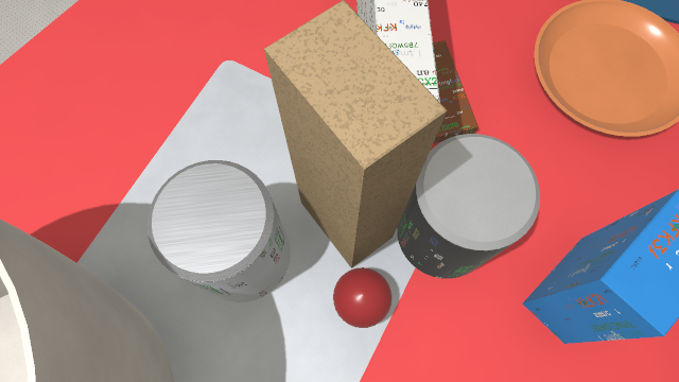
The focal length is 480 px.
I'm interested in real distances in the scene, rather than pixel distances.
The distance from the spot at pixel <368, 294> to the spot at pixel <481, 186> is 4.2 in.
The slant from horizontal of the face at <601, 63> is 0 deg.
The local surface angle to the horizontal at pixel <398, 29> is 0 deg.
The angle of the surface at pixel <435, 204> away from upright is 89 deg.
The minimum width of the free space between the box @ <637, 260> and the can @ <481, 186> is 1.7 in.
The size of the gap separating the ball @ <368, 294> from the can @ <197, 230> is 1.6 in.
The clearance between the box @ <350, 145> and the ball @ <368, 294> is 0.2 in.
